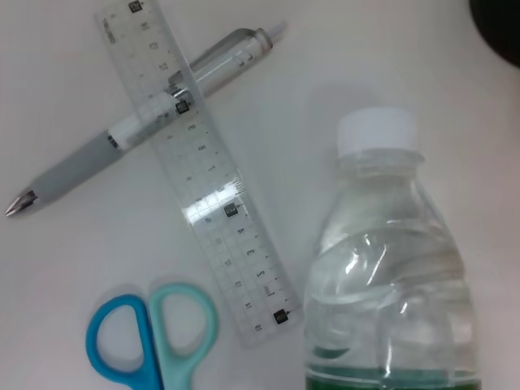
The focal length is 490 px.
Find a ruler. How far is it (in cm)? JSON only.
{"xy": [201, 171], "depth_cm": 21.7}
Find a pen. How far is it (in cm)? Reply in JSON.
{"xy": [215, 68], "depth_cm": 22.6}
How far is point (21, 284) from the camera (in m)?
0.211
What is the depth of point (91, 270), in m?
0.212
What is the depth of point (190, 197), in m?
0.216
